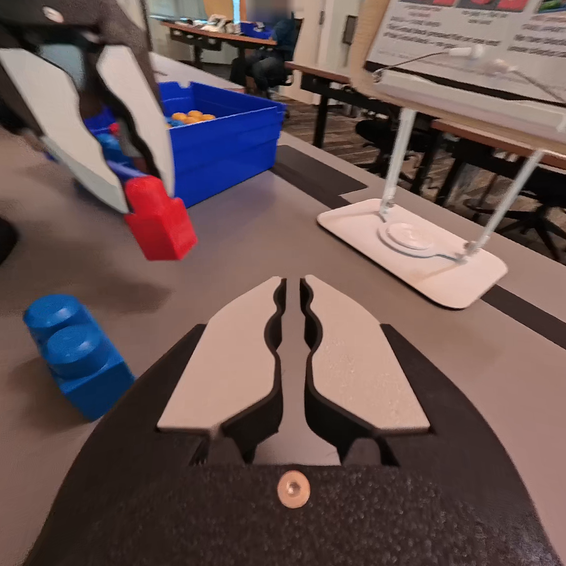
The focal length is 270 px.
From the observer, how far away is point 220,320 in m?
0.098

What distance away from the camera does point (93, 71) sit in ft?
0.663

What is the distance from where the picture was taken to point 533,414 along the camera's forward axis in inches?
7.81

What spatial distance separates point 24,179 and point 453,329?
576mm

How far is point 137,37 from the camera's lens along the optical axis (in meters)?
0.198

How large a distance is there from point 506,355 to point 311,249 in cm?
22.7

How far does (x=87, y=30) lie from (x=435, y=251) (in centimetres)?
38.0

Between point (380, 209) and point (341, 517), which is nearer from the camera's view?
point (341, 517)

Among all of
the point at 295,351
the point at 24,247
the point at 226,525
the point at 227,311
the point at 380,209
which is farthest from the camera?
the point at 380,209

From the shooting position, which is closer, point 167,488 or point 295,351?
point 167,488

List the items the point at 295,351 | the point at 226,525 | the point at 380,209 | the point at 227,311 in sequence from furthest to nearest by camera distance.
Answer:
the point at 380,209, the point at 295,351, the point at 227,311, the point at 226,525

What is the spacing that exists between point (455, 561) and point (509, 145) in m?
1.624

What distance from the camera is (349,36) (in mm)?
4330

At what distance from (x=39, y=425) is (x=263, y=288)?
17.2cm

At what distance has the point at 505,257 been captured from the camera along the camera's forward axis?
0.376 meters

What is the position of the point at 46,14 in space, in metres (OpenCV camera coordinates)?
(-0.129, -0.147, 0.166)

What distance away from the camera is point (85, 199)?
0.381m

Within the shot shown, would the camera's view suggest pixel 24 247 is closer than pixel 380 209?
Yes

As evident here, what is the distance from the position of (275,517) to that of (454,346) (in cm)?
25.7

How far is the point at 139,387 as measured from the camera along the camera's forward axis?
73 mm

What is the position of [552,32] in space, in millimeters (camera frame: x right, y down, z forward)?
(211, -194, 216)

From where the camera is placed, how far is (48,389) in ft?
0.608

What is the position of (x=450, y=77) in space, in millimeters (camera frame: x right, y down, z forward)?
(162, -195, 268)
